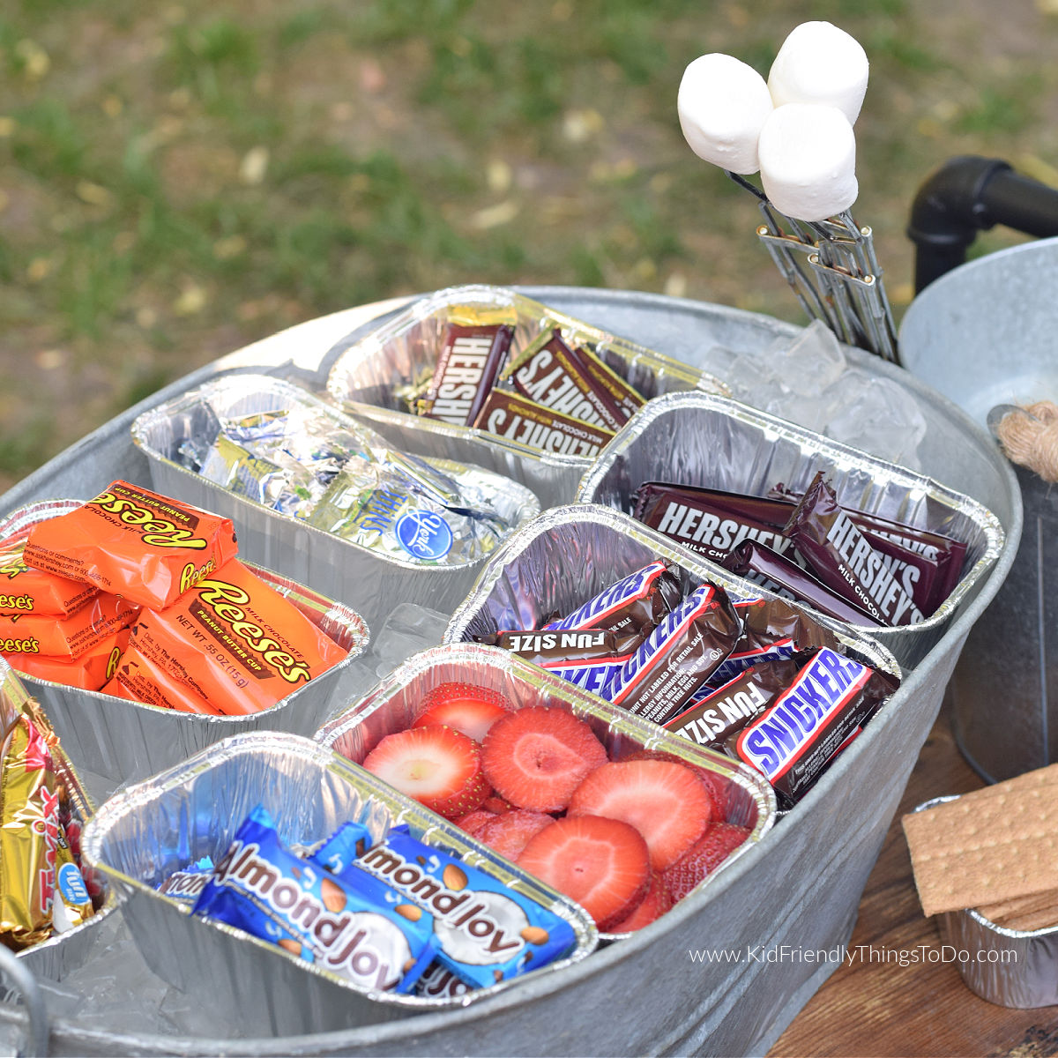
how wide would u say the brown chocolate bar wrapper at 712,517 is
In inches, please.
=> 1.2 in
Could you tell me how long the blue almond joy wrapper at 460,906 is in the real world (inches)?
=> 3.4 in
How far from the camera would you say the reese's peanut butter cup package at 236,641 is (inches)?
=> 27.7 in
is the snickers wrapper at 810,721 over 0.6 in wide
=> yes
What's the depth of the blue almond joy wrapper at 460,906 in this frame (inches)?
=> 23.6 in
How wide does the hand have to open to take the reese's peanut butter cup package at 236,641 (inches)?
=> 2.3 in
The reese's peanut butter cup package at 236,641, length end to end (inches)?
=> 3.3 in
